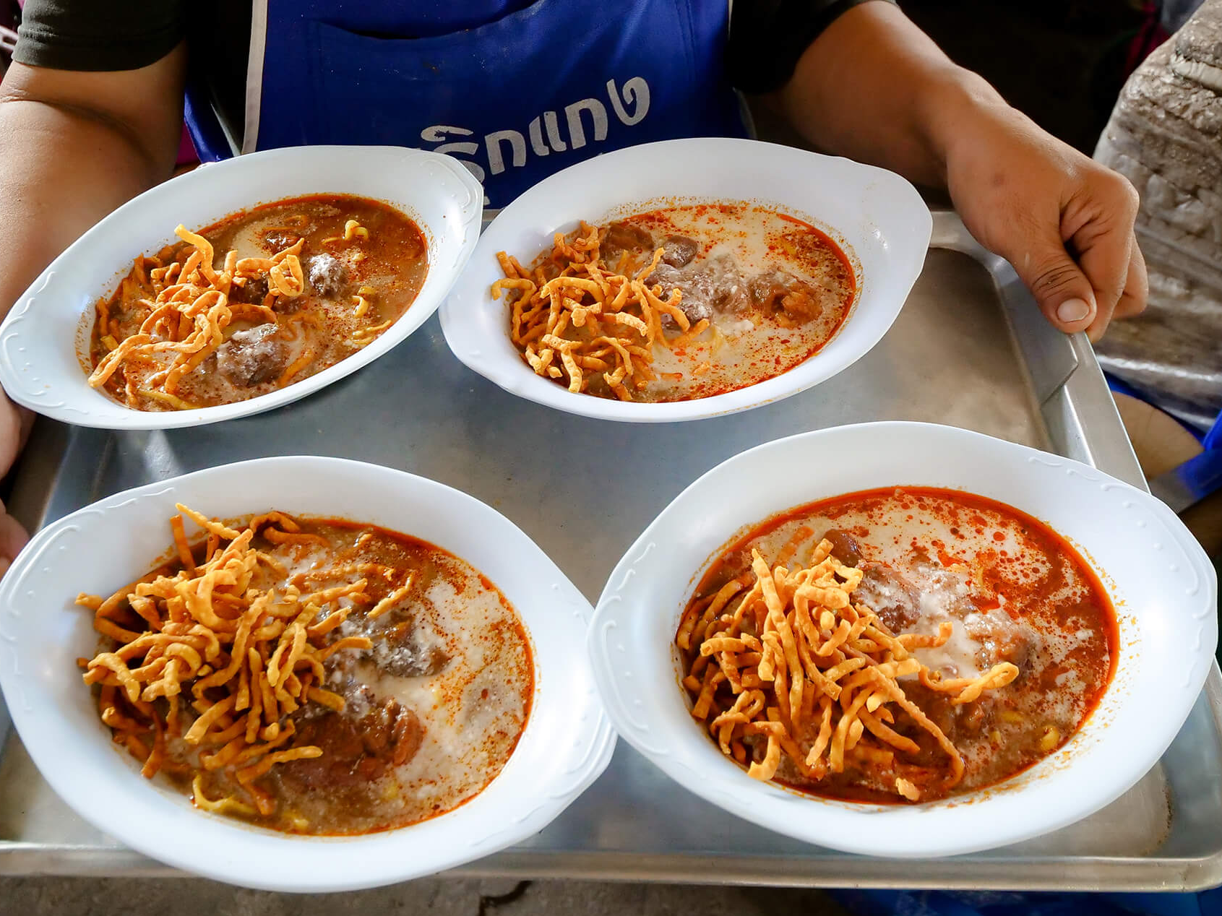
| the spot at pixel (991, 260) or the bowl of curry noodles at (301, 672) in front | the bowl of curry noodles at (301, 672) |
| depth of the soup bowl with beef at (904, 638) | 40.0 cm |
| viewer distance to the metal serving tray at (583, 528) | 45.9 cm |
